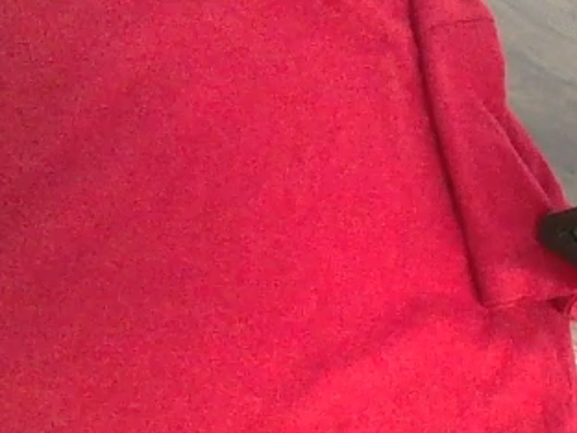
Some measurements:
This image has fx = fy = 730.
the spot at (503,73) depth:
44.9 centimetres
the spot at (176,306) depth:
28.5 centimetres
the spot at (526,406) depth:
37.8 centimetres
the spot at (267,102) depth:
34.7 centimetres
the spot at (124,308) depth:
27.4 centimetres
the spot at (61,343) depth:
25.7 centimetres
